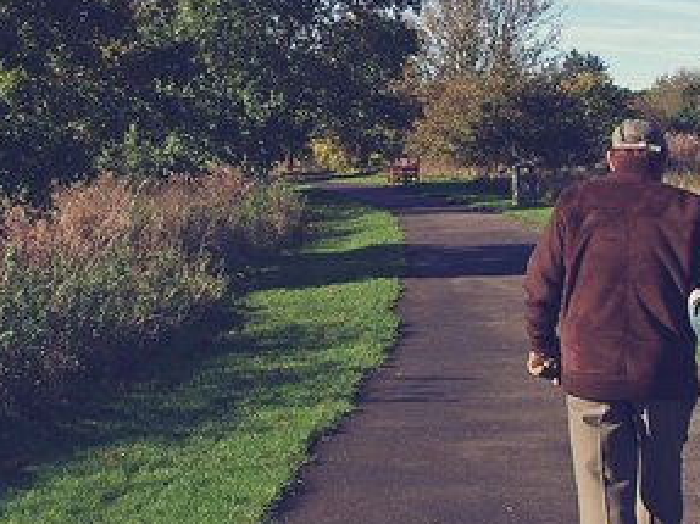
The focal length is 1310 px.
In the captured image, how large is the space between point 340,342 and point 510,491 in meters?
5.79

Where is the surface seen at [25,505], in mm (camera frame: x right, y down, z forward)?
(-1900, 1430, 7600)

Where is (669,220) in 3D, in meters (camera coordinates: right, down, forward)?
(1.25, -0.17, 5.33)

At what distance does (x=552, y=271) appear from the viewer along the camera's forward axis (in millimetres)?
5448

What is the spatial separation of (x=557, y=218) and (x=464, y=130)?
30028 mm

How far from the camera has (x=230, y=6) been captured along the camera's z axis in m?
33.7

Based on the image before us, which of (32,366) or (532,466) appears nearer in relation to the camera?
(532,466)

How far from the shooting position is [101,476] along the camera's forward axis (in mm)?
8248

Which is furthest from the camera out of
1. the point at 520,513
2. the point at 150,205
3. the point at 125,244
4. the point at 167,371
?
the point at 150,205

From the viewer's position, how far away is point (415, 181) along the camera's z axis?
185ft

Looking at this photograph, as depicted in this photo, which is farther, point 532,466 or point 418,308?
point 418,308

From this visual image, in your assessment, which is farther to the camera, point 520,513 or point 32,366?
point 32,366

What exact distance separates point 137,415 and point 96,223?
643 cm

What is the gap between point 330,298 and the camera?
17.4m

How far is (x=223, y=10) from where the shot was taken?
33647 mm

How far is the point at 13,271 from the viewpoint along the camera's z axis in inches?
459

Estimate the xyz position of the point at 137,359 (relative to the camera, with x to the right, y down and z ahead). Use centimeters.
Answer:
(-195, 90, 1199)

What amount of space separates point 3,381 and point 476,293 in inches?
358

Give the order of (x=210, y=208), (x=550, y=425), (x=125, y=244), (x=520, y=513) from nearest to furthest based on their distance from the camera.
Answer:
(x=520, y=513) < (x=550, y=425) < (x=125, y=244) < (x=210, y=208)

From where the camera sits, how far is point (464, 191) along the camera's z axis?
44.9 m

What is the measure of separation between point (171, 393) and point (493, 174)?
33.1 metres

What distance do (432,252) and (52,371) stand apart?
1416 cm

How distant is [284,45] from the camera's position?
34783 millimetres
